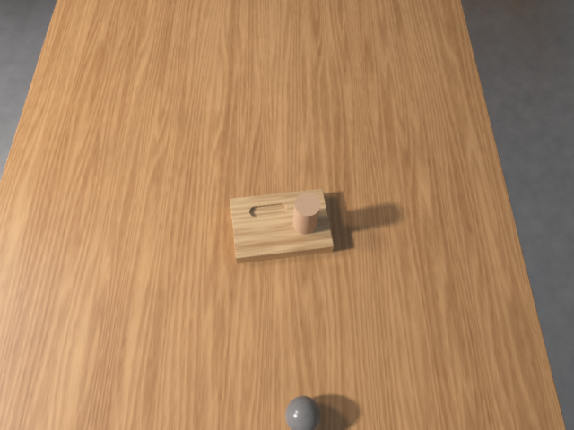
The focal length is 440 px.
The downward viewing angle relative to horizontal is 65 degrees.
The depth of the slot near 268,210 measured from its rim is 5 millimeters.
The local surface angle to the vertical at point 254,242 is 90 degrees.
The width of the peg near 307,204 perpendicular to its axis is 31 millimeters.
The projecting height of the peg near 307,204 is 56 millimeters.
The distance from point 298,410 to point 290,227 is 220 millimeters.
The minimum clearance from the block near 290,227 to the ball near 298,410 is 170 millimeters.
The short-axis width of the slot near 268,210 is 16 millimeters.
